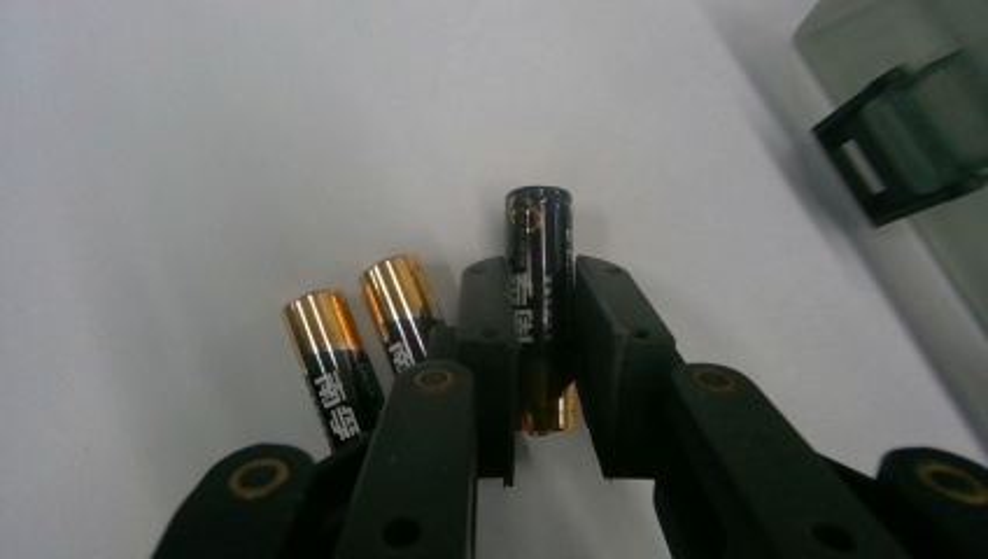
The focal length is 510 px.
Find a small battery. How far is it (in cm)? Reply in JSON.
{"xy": [341, 378], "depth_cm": 10.6}
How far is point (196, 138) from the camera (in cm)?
12.9
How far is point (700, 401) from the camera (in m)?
0.065
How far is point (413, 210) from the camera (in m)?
0.123
